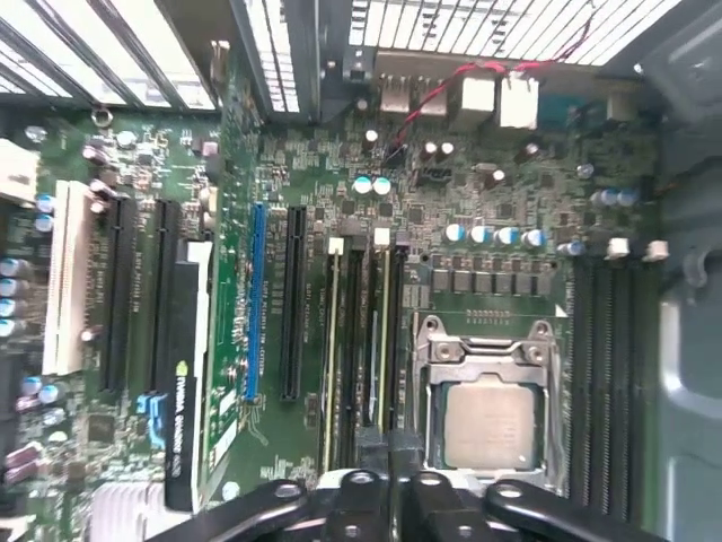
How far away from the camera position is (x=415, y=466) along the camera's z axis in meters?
0.130

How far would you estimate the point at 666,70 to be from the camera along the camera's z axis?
176 millimetres

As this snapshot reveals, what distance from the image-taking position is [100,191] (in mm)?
201

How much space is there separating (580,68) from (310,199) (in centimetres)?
13.4

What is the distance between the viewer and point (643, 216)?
0.757 feet

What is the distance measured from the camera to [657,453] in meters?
0.224

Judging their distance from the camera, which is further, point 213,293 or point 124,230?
point 124,230

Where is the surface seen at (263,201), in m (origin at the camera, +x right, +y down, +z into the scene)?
(-0.046, -0.037, 0.217)

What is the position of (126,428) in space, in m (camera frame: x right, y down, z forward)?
(-0.109, 0.071, 0.208)

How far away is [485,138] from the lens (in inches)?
8.56

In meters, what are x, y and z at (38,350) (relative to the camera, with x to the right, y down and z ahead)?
(-0.147, 0.033, 0.203)

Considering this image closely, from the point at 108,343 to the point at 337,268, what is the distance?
0.111m

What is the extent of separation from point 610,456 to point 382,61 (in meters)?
0.219

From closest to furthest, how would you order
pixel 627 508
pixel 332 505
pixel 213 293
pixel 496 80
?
pixel 332 505, pixel 213 293, pixel 496 80, pixel 627 508

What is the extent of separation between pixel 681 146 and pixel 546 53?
0.300ft

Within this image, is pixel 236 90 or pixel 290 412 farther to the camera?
pixel 290 412

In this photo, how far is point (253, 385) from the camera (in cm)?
20.8

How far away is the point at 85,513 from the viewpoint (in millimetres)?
205

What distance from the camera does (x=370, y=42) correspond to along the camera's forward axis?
18.3 centimetres

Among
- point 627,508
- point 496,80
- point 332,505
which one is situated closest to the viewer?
point 332,505

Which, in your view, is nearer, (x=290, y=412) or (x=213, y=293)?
(x=213, y=293)

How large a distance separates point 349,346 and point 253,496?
0.386 feet

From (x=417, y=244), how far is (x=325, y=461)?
0.113 meters
